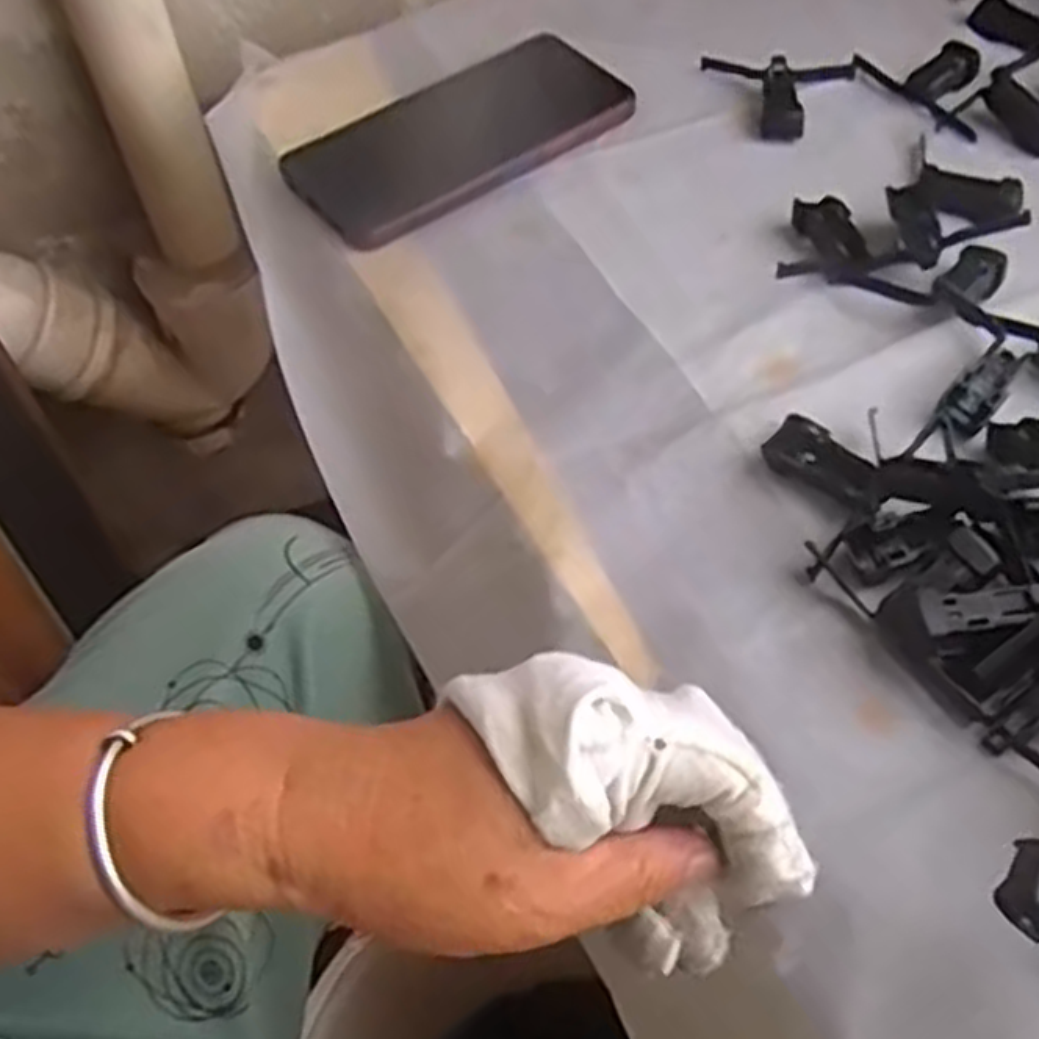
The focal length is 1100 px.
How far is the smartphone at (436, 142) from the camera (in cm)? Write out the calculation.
Edges: (310, 209), (608, 70)
Real size across the view ~ 16.1 cm
Size in pixels = sqrt((608 - 310)**2 + (209 - 70)**2) = 329 px
Distance from the camera = focal length * real size / size in pixels = 1100 * 16.1 / 329 = 53.8 cm
